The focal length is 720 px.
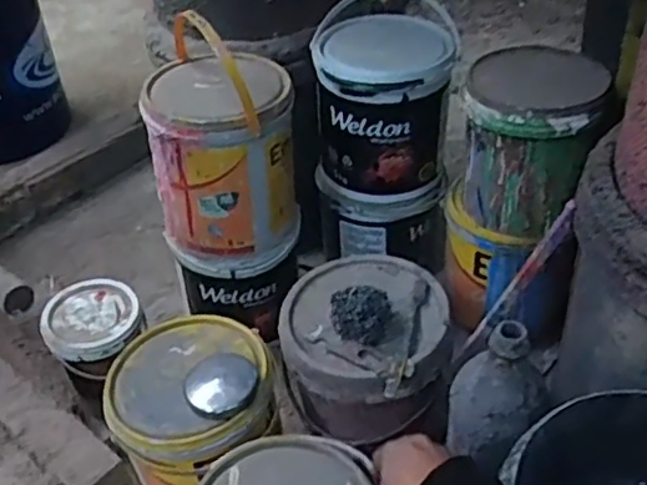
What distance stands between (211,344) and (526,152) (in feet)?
1.346

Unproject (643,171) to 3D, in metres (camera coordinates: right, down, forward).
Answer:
(0.268, -0.060, 0.608)

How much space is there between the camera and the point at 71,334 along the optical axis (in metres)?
0.940

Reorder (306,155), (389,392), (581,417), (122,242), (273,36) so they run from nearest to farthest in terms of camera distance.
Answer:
(581,417) < (389,392) < (273,36) < (306,155) < (122,242)

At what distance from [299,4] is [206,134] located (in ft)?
0.792

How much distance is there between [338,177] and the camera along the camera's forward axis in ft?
3.245

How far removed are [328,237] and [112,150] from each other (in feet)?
1.724

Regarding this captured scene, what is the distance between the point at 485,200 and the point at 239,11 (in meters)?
0.393

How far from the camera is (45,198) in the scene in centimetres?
134.9

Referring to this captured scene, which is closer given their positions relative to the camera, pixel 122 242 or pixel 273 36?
pixel 273 36

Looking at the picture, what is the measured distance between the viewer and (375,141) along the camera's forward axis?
2.989 feet

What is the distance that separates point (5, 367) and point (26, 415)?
0.117 metres

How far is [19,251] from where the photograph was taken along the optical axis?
4.294ft

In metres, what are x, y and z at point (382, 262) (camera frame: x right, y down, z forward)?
(0.070, 0.024, 0.869)

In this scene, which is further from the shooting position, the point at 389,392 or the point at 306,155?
the point at 306,155

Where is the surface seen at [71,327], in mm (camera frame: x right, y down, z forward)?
(-335, 113, 949)

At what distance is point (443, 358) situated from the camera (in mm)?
816

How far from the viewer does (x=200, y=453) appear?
0.721 metres

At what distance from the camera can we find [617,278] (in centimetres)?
65.0

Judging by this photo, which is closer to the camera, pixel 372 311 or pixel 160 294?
pixel 372 311

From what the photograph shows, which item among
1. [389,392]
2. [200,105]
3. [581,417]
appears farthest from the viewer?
[200,105]

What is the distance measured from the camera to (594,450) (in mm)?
655

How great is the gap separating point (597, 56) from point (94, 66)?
119.6 cm
